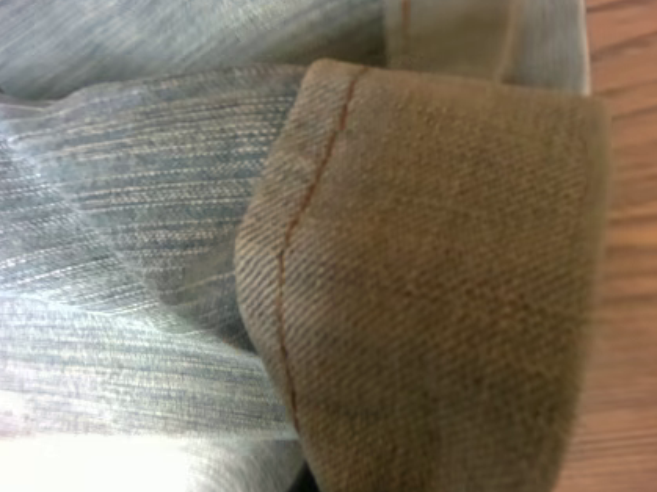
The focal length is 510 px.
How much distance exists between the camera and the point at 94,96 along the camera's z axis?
0.163m

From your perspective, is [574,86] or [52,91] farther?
[52,91]

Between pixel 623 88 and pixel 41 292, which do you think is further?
pixel 41 292

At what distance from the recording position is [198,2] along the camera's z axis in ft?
0.476

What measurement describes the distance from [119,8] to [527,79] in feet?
0.386

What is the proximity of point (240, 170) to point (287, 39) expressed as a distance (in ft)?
0.134

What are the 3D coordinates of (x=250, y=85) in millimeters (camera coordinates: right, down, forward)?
(-22, -47, 151)

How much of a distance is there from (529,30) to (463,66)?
0.064ft

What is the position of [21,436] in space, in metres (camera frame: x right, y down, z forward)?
(-0.129, 0.080, 0.230)

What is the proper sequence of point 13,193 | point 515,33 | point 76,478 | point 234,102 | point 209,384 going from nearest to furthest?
point 515,33 → point 234,102 → point 13,193 → point 209,384 → point 76,478

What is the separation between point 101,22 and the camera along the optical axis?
154mm

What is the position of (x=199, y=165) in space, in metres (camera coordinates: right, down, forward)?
(-0.039, -0.025, 0.161)

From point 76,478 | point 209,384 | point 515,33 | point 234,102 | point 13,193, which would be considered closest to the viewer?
point 515,33

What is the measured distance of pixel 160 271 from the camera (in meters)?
0.175

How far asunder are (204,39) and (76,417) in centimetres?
16.1

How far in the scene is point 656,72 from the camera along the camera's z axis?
0.423 ft

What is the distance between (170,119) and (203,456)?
13.7cm

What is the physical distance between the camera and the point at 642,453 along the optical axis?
0.599ft

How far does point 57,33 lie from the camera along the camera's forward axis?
0.518 ft

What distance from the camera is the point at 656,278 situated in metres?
0.153

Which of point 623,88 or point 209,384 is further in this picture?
point 209,384

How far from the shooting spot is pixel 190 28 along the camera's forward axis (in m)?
0.149
